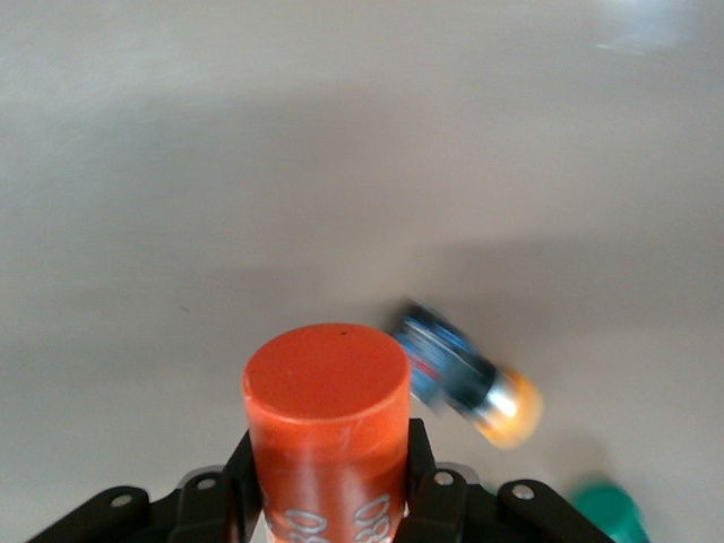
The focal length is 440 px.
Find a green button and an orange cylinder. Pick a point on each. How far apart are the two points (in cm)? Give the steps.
Green button: pixel (604, 503), depth: about 26.2 cm
Orange cylinder: pixel (325, 387), depth: about 11.4 cm
Offset across the image: about 18.9 cm
Depth offset = 26.2 - 11.4 = 14.8 cm
Distance = sqrt(offset across the image^2 + depth offset^2) = sqrt(18.9^2 + 14.8^2) = 24.0 cm
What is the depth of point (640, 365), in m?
0.227
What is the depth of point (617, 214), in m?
0.194
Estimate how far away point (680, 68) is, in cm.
16.8
